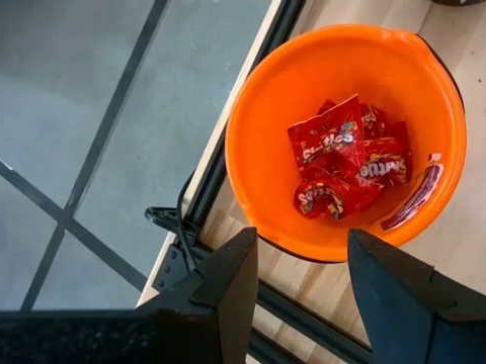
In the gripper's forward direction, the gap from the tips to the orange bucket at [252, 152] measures 7 inches.
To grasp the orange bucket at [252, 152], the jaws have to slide left.
